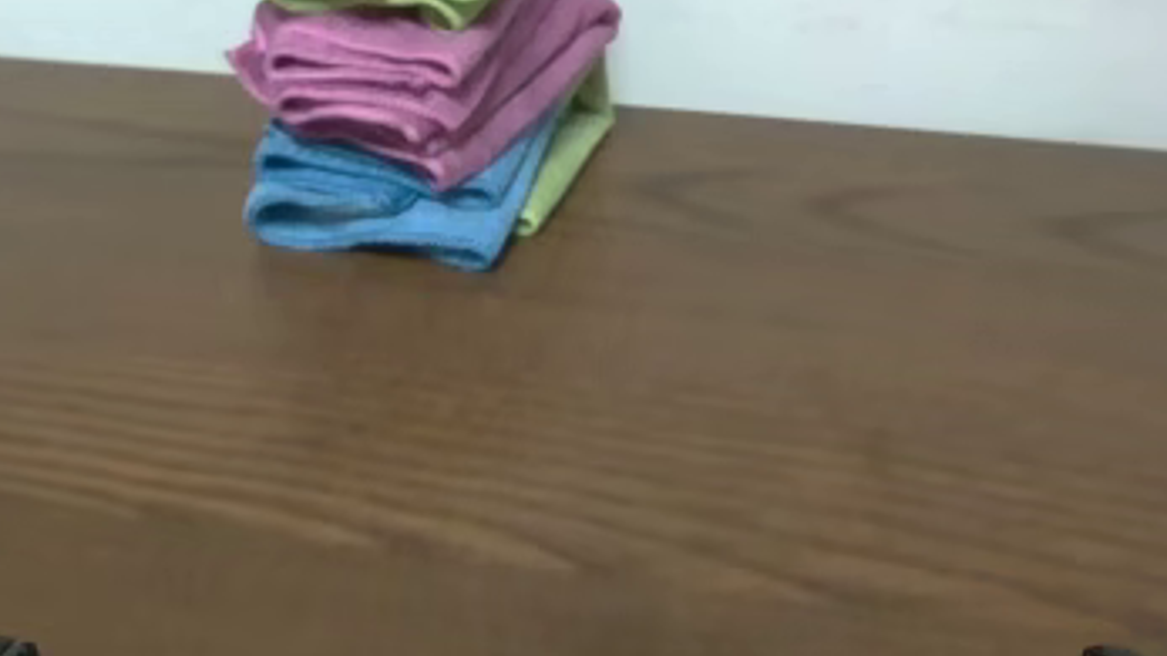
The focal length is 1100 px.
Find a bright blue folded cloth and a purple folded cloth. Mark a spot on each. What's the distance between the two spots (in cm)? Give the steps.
Bright blue folded cloth: pixel (364, 200), depth ≈ 45.9 cm
Purple folded cloth: pixel (442, 58), depth ≈ 42.3 cm
Difference in the image plane ≈ 6.2 cm
Depth difference = 45.9 - 42.3 = 3.6 cm
Distance = sqrt(difference in the image plane^2 + depth difference^2) = sqrt(6.2^2 + 3.6^2) = 7.2 cm
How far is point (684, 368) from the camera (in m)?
0.41
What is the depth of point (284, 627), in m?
0.31
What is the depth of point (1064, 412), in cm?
39.6
